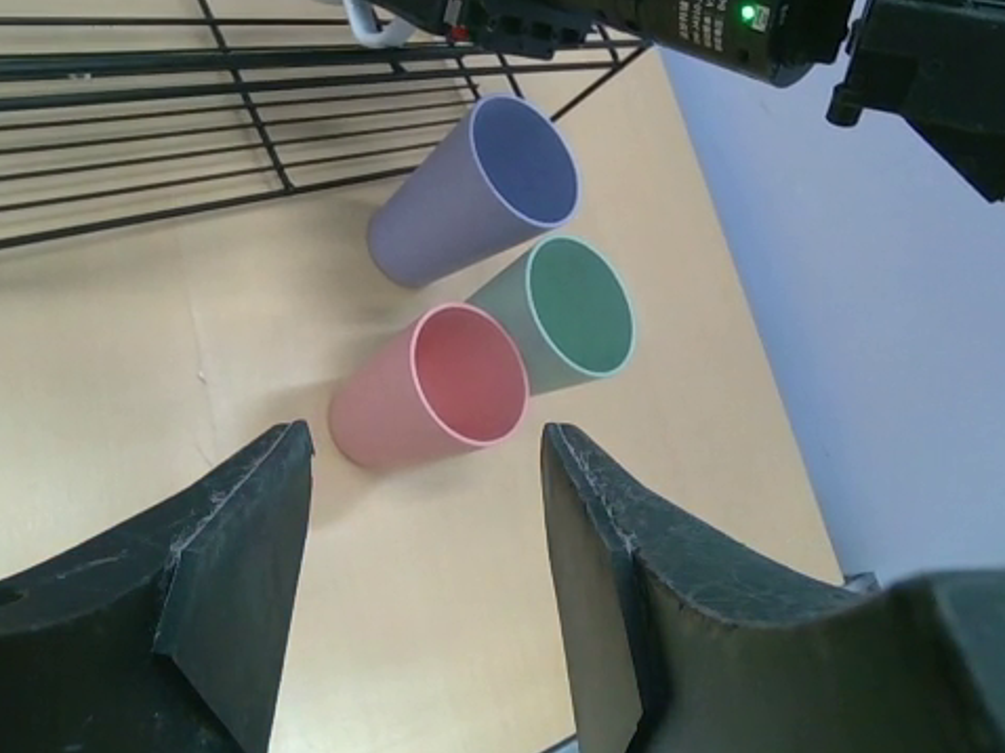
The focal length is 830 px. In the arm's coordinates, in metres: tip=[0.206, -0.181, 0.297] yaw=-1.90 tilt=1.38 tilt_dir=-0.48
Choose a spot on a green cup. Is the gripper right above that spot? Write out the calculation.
Green cup: at (562, 303)
Where the gripper would land: (46, 615)
Error right in the image ~ 0.245 m
Error up in the image ~ 0.196 m
Image right, in the arm's axes = (cos(yaw), sin(yaw)) = (cos(-1.90), sin(-1.90)) = (-0.323, -0.946)
Image up, in the arm's axes = (-sin(yaw), cos(yaw)) = (0.946, -0.323)
Move = error right * image right + error up * image up = 0.245 * (-0.323, -0.946) + 0.196 * (0.946, -0.323) = (0.106, -0.295) m
New position = tip + move = (0.206, -0.181) + (0.106, -0.295) = (0.312, -0.476) m
Distance to move = sqrt(0.106**2 + (-0.295)**2) = 0.313 m
Lined up (within 0.02 m)? 0.313 >= 0.02, so no
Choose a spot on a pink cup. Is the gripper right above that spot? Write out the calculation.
Pink cup: at (444, 390)
Where the gripper would land: (46, 615)
Error right in the image ~ 0.181 m
Error up in the image ~ 0.134 m
Image right, in the arm's axes = (cos(yaw), sin(yaw)) = (cos(-1.90), sin(-1.90)) = (-0.323, -0.946)
Image up, in the arm's axes = (-sin(yaw), cos(yaw)) = (0.946, -0.323)
Move = error right * image right + error up * image up = 0.181 * (-0.323, -0.946) + 0.134 * (0.946, -0.323) = (0.068, -0.215) m
New position = tip + move = (0.206, -0.181) + (0.068, -0.215) = (0.274, -0.396) m
Distance to move = sqrt(0.068**2 + (-0.215)**2) = 0.225 m
Lined up (within 0.02 m)? 0.225 >= 0.02, so no
